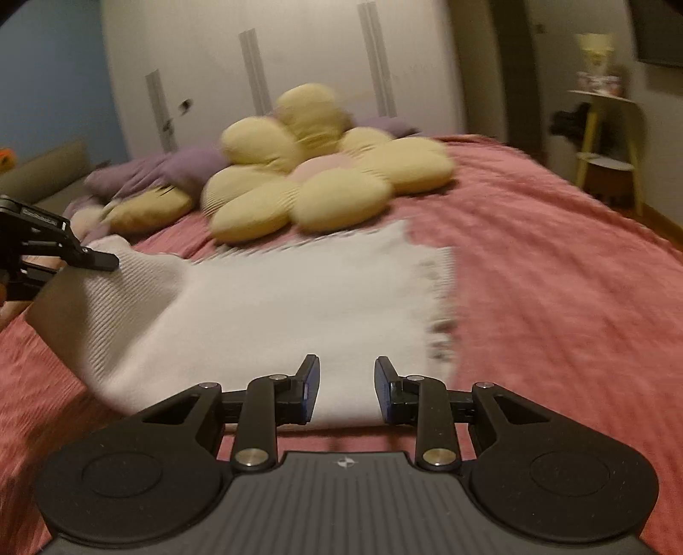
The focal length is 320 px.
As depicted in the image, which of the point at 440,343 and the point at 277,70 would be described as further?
the point at 277,70

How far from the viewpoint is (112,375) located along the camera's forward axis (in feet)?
0.642

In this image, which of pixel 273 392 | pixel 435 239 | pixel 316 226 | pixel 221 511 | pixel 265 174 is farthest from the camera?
pixel 265 174

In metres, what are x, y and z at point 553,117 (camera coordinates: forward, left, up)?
(1.599, -1.426, 1.172)

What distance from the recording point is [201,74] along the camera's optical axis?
1.649 meters

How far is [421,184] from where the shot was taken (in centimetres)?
47.1

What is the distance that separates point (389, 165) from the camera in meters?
0.491

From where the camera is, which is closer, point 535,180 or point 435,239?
point 435,239

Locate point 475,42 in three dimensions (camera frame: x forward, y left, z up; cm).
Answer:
(256.0, -146.7, 278.4)

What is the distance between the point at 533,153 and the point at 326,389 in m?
3.424

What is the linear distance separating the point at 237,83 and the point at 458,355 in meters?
2.202

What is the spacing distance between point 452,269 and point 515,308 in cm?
7.5

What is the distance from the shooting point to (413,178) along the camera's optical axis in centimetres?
46.9

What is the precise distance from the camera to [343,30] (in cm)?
149.7

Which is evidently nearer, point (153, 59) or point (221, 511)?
point (221, 511)

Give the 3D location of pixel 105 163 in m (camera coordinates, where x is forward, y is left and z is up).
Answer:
(1.689, 1.749, 0.909)

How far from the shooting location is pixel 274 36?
5.008 feet

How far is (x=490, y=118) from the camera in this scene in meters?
3.052

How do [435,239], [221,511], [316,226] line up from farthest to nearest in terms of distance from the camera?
[316,226]
[435,239]
[221,511]

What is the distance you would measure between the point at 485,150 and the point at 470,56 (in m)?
3.174

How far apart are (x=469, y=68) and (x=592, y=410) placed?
387.3 cm

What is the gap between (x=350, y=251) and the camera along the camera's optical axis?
0.358 meters

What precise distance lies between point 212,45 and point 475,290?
2304 millimetres
